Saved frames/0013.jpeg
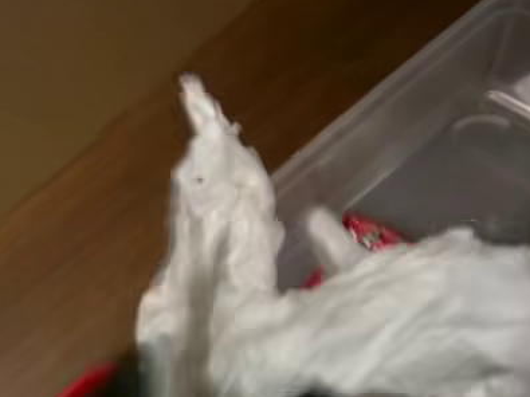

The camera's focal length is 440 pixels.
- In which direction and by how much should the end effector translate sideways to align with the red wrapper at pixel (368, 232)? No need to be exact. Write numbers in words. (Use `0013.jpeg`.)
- One hundred eighteen millimetres to the right.
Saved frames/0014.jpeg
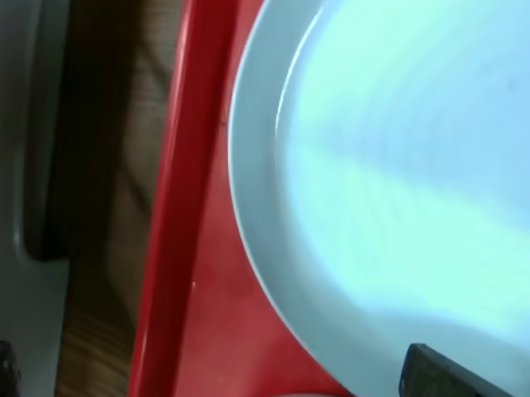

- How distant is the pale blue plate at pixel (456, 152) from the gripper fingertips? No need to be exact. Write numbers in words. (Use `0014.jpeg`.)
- One hundred four millimetres.
